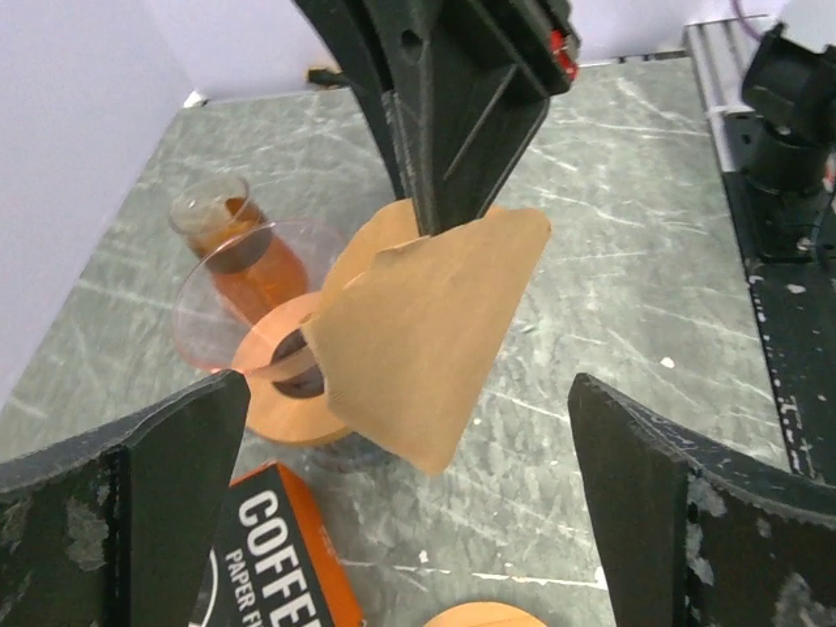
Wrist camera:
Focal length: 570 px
Say which of the box at [273, 578] and the brown paper coffee filter at [408, 332] is closer to the gripper's fingertips. -> the brown paper coffee filter
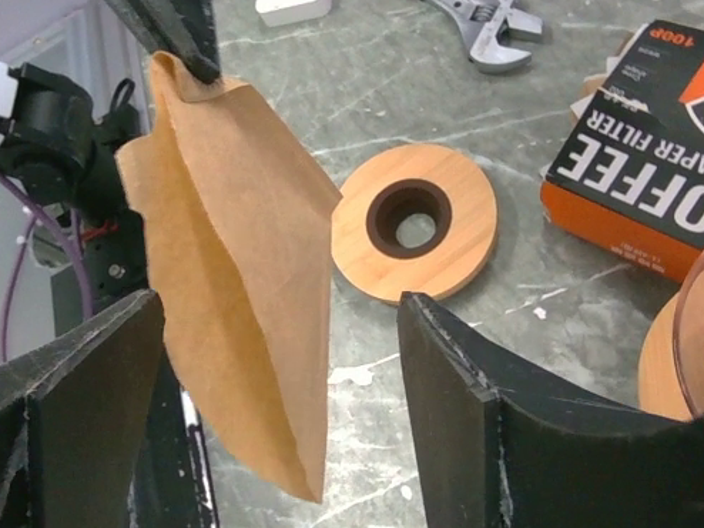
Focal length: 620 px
Say which of the brown paper coffee filter at [231, 191] and the adjustable wrench is closer to the gripper's fingertips. -> the brown paper coffee filter
